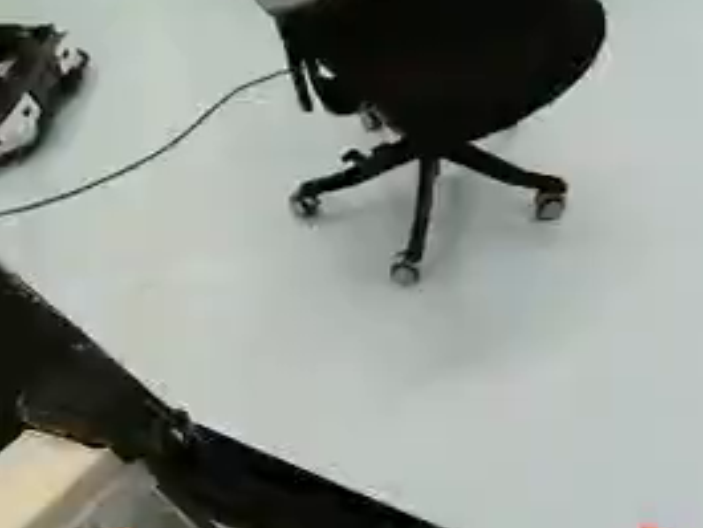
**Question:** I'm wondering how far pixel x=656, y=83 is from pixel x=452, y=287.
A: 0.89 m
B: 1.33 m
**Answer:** A: 0.89 m

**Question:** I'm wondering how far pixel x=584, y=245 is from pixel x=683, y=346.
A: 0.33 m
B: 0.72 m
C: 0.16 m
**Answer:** A: 0.33 m

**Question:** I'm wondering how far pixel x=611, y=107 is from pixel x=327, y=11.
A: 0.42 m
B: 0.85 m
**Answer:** B: 0.85 m

